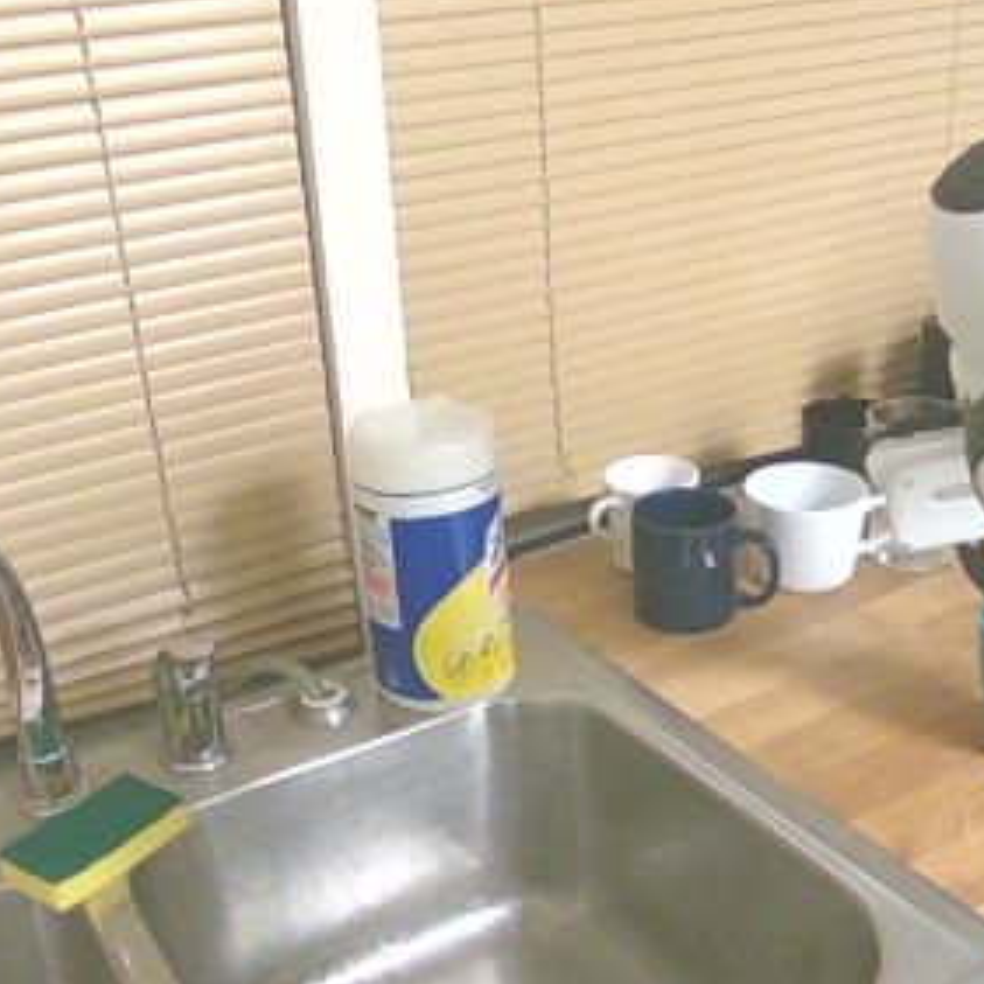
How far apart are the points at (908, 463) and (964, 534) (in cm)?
6.7
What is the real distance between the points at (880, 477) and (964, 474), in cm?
4.7
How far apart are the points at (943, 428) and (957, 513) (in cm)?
5.9
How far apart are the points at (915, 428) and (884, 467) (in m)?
0.032
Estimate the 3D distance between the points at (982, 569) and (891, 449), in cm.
11.6
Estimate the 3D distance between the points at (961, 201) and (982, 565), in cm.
28.1
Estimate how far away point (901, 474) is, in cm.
80.1
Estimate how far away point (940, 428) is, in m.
0.788
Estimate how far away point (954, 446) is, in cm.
79.3
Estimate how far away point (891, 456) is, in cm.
80.9
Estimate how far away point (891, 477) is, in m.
0.805
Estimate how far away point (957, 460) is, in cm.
78.8
